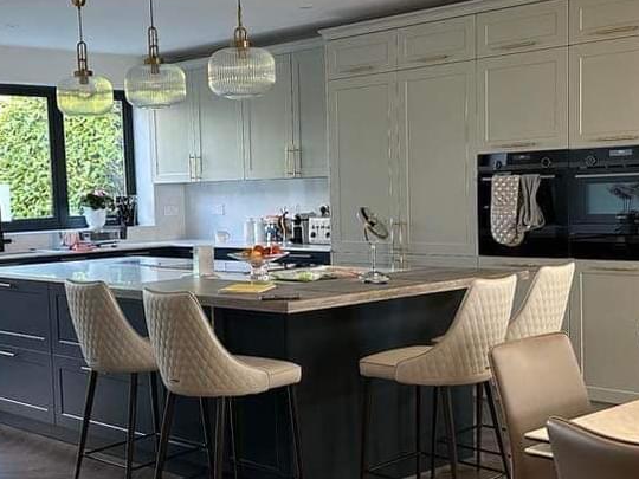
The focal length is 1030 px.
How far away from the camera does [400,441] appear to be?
15.1ft

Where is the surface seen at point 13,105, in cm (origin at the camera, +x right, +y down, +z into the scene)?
(-252, -110, 839)

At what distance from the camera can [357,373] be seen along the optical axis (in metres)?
4.37

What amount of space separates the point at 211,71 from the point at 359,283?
1.21 m

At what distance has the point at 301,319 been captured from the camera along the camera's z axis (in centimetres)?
417

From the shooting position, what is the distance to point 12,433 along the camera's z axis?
5.69m

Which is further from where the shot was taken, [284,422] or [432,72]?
[432,72]

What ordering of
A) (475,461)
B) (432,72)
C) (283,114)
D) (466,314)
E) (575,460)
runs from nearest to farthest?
(575,460), (466,314), (475,461), (432,72), (283,114)

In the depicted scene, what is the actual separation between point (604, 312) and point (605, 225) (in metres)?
0.49

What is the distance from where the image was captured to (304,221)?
818 centimetres

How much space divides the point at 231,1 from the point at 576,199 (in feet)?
8.04

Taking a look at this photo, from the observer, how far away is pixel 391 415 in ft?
15.0

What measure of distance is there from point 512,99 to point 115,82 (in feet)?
13.3

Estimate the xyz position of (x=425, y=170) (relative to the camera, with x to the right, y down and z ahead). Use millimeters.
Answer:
(677, -440, 6703)

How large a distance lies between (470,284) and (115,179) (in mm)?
5516

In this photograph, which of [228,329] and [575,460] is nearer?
[575,460]

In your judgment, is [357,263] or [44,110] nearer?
[357,263]

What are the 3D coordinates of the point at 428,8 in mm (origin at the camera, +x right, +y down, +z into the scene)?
(704, -1496, 6795)

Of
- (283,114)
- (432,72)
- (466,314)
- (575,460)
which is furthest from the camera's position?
(283,114)

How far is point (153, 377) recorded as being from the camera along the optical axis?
180 inches

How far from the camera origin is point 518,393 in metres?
2.66

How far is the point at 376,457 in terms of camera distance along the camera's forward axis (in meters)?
4.51

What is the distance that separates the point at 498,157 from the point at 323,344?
99.1 inches
